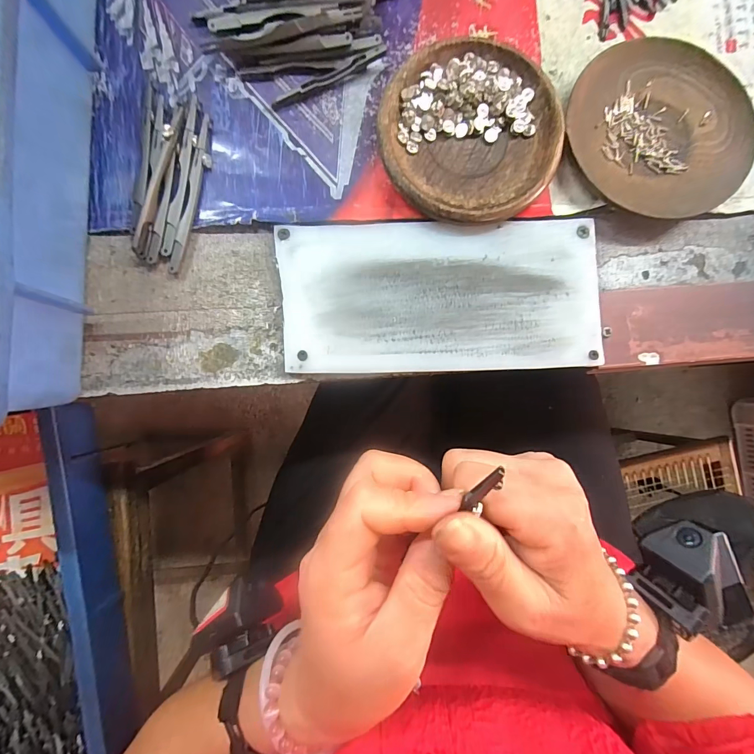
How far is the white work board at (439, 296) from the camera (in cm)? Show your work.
Edge pixels: (281, 300), (600, 294)
Real span ≈ 20.0 cm
Apparent span = sqrt((600 - 281)^2 + (300 - 294)^2) = 319 px
Focal length ≈ 380 px
Depth = focal length * real span / apparent span = 380 * 20.0 / 319 = 23.8 cm
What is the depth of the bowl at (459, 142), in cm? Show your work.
Edge pixels: (376, 127), (564, 127)
Real span ≈ 11.7 cm
Apparent span = 564 - 376 = 188 px
Depth = focal length * real span / apparent span = 380 * 11.7 / 188 = 23.6 cm
